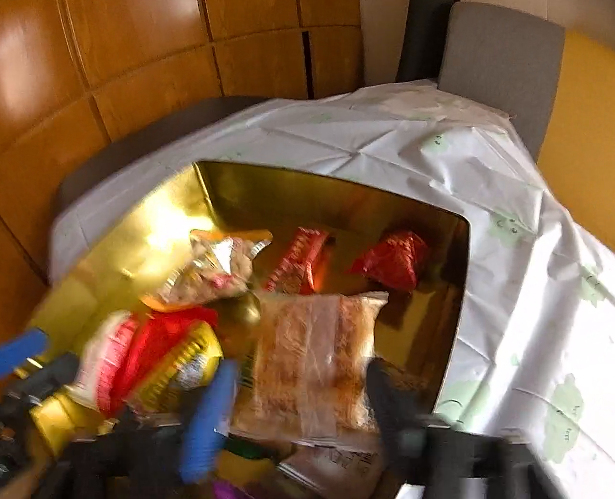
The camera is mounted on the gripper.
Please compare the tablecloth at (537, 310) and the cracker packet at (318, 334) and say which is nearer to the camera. The cracker packet is closer.
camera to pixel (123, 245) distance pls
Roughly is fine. I'd say 24 cm.
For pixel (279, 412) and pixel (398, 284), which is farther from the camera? Probably pixel (398, 284).
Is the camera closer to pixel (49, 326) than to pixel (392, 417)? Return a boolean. false
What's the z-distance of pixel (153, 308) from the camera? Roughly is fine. The camera is 19 cm from pixel (153, 308).
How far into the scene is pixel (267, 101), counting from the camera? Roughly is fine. That's 62 cm.
